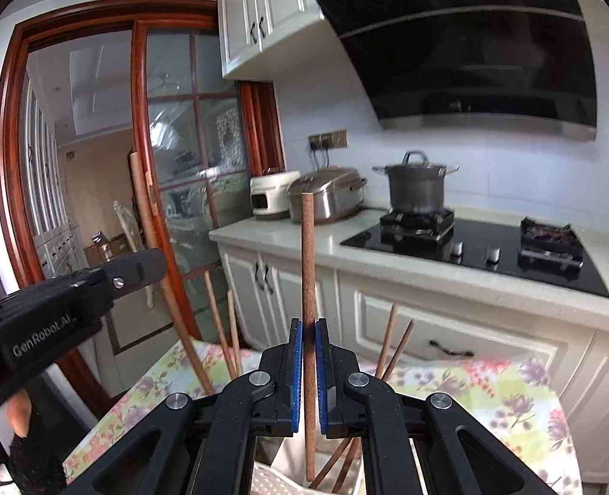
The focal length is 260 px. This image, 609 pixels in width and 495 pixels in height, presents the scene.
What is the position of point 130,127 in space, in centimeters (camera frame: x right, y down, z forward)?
(-340.7, -241.4, 397.2)

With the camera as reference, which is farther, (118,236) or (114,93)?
(118,236)

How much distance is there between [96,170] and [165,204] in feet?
14.148

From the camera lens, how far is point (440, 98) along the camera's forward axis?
2.449ft

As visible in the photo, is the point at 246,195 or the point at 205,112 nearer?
the point at 205,112

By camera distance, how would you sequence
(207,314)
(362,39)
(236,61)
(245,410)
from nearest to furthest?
(245,410)
(362,39)
(236,61)
(207,314)

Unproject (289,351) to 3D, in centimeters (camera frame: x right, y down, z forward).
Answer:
(-0.6, 3.9, 9.5)

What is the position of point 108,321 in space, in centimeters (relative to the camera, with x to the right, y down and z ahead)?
(-207.0, 74.2, 213.5)

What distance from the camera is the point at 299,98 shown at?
1.356 metres

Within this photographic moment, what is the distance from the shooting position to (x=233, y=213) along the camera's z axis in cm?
158.5

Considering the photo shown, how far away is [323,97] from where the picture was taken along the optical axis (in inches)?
49.05

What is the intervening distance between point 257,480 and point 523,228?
86.4 cm

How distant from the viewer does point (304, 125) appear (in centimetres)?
140.6

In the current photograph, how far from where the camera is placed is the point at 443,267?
0.561 m

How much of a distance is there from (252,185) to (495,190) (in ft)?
3.656

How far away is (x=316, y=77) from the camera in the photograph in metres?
1.224

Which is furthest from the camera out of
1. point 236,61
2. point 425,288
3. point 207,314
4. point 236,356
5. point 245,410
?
point 207,314

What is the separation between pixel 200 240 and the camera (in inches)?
56.90

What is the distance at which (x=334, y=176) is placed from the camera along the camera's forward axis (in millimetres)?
1041

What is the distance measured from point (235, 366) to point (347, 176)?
95.6cm

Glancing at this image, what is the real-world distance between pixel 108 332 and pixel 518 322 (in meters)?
2.890

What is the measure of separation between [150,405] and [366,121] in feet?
4.336

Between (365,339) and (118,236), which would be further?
(118,236)
